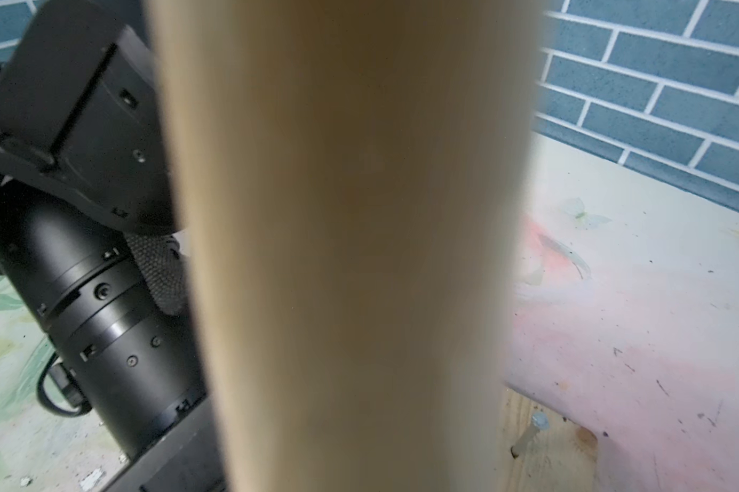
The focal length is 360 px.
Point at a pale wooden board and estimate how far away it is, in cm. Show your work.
Location: (550, 475)
Edge pixels: (501, 445), (597, 448)
Span in pixels = √((597 − 501)² + (448 − 445)²) = 96 px
True span ≈ 5.2 cm
Depth = focal length × true span ÷ span in pixels = 360 × 5.2 ÷ 96 = 19.5 cm
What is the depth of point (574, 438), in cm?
20.2
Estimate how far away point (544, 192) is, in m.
0.412
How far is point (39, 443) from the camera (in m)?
0.244
